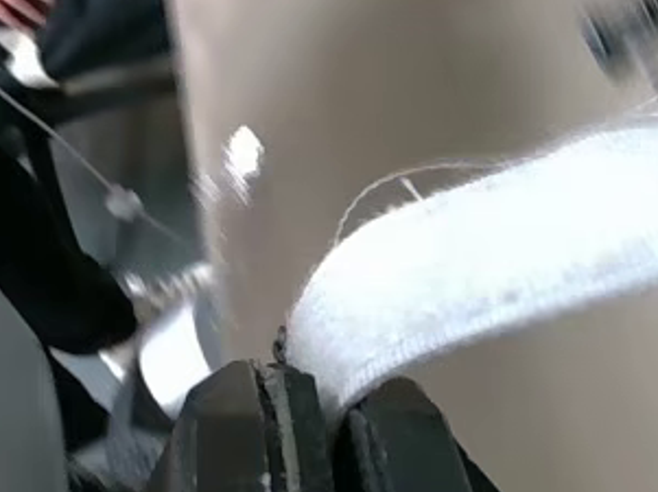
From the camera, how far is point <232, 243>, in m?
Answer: 0.263 m, roughly.
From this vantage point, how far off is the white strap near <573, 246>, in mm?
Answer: Roughly 79 mm from the viewpoint.
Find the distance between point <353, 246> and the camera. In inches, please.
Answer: Approximately 3.4 in.
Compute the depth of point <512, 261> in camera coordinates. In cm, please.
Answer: Somewhere near 8.1 cm.
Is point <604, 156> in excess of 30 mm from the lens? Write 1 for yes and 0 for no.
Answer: 1
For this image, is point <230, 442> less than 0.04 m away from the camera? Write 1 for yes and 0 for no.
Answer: 0
